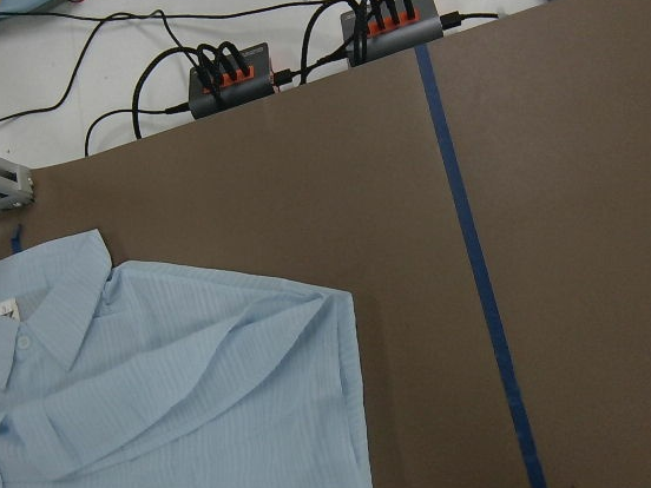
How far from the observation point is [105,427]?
0.45m

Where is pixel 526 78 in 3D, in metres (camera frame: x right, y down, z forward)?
(0.153, -0.126, 0.417)

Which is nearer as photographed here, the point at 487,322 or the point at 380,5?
the point at 487,322

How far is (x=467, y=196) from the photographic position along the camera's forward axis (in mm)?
412

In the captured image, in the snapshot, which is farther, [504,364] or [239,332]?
[239,332]

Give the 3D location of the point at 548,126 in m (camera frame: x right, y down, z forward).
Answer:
(0.165, -0.087, 0.407)

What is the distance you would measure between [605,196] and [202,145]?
32.3 centimetres

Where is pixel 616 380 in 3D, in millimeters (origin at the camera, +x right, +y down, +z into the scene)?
(192, 90, 366)

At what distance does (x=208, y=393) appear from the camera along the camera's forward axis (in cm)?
43.4

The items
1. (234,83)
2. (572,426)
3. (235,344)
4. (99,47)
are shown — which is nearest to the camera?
(572,426)

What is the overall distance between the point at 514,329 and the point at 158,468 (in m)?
0.29

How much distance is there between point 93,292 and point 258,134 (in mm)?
198

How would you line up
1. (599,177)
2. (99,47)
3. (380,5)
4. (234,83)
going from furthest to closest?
(99,47)
(234,83)
(380,5)
(599,177)

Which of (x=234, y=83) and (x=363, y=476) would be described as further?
(x=234, y=83)

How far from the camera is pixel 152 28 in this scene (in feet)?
2.11

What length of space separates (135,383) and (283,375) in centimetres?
12.7

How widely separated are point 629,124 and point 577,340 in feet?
0.52

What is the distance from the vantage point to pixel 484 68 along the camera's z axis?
426 mm

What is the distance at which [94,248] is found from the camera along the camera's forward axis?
47.5 centimetres

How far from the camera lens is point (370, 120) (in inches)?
17.43

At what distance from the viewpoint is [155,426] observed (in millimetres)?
439

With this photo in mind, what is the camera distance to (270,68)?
561 millimetres

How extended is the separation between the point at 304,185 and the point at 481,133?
0.14 m
